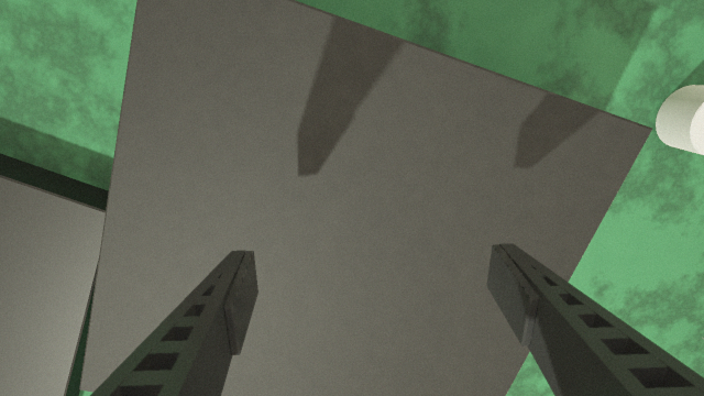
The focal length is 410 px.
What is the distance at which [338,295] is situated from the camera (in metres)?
0.17

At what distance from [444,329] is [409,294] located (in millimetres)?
24

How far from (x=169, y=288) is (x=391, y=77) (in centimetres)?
11.8

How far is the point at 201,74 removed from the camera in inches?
5.49

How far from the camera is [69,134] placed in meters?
0.20

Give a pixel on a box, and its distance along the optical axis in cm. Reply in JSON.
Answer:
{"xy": [339, 198], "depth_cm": 15.6}

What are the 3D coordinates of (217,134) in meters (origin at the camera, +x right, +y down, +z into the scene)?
(-0.048, -0.022, 0.146)

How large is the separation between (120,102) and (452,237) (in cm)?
16.7

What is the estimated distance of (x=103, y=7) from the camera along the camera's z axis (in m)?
0.18

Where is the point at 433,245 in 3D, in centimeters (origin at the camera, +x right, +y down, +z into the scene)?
(3.3, 1.9, 16.5)

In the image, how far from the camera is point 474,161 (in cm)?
15.4

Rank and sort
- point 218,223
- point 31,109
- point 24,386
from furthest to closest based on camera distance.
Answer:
1. point 24,386
2. point 31,109
3. point 218,223

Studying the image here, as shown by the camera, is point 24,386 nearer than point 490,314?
No

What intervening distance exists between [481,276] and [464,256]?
1.2cm

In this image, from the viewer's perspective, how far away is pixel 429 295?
0.17 metres

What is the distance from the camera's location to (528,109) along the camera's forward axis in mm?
149

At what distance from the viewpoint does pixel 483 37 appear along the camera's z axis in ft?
0.65

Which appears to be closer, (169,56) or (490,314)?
(169,56)
